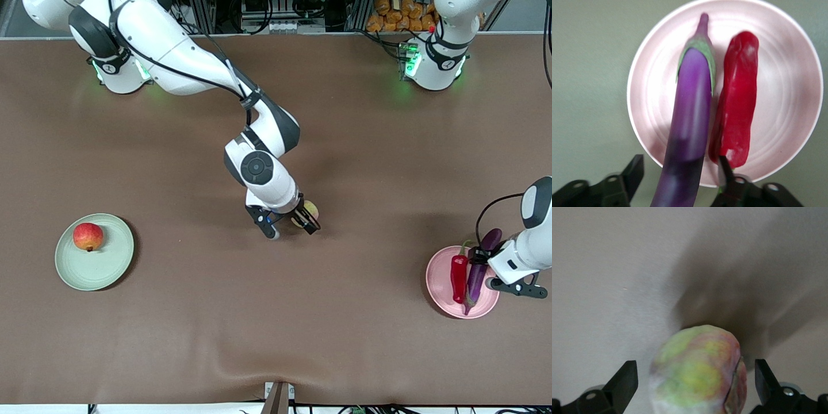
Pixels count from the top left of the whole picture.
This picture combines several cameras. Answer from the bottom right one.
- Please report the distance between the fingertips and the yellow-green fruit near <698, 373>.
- 1.9 in
